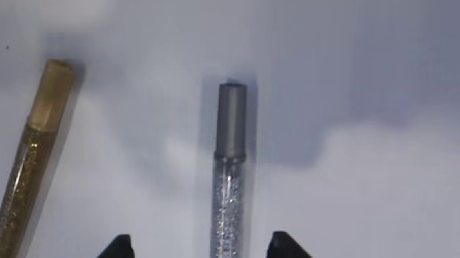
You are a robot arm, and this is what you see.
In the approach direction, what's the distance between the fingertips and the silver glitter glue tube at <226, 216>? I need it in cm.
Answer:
4.7 centimeters more.
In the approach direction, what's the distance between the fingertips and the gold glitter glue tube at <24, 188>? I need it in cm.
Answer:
7.7 centimeters more.
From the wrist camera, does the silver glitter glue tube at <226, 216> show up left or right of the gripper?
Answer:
I'd say right.
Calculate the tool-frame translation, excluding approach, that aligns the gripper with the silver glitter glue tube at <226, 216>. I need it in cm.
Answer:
Shift 1.4 centimeters to the right and 2.1 centimeters down.
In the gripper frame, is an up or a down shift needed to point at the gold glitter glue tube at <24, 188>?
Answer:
In the tool frame, the vertical direction toward the gold glitter glue tube at <24, 188> is down.
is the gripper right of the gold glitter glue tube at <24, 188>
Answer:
Yes
